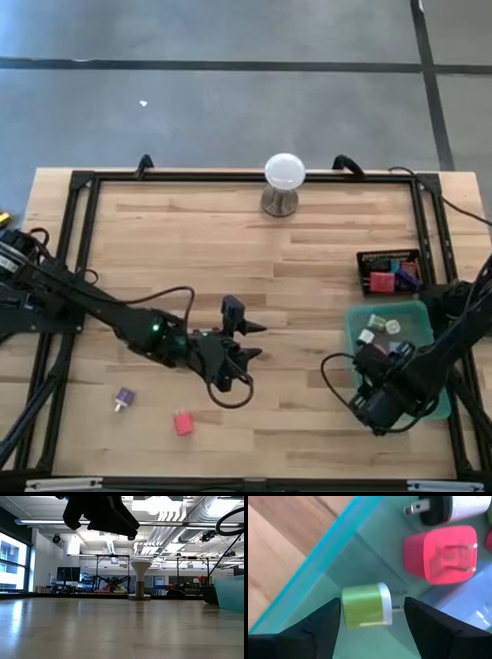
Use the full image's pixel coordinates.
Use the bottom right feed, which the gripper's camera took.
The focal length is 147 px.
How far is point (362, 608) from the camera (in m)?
0.103
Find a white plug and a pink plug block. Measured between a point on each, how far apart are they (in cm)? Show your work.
White plug: pixel (451, 507), depth ≈ 9.2 cm
Pink plug block: pixel (442, 553), depth ≈ 8.9 cm
Difference in the image plane ≈ 3.1 cm
Depth difference = 9.2 − 8.9 = 0.3 cm
Straight-line distance = √(difference in the image plane² + depth difference²) = √(3.1² + 0.3²) = 3.1 cm
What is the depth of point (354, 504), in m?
0.118
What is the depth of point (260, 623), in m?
0.130
